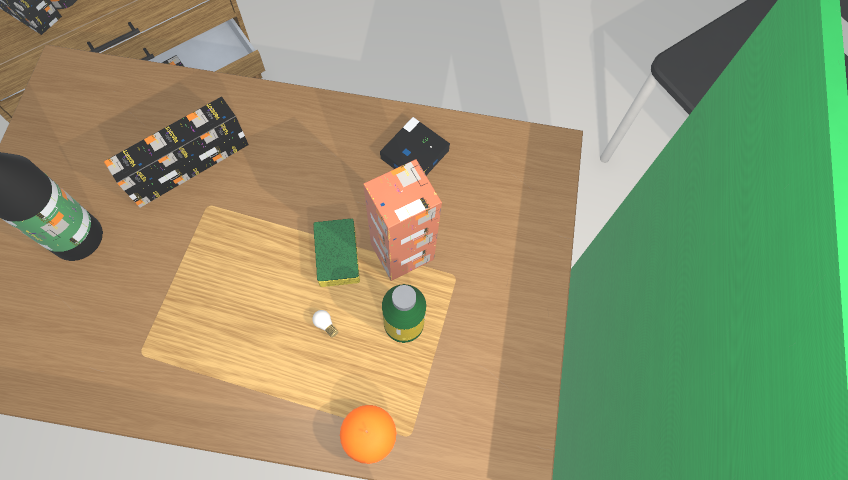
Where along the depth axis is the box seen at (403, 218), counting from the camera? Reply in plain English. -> The range from the camera to the box seen at (403, 218) is 76.2 centimeters.
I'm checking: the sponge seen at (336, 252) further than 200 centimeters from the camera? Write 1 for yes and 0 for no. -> 0
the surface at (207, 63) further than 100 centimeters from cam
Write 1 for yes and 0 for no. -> 1
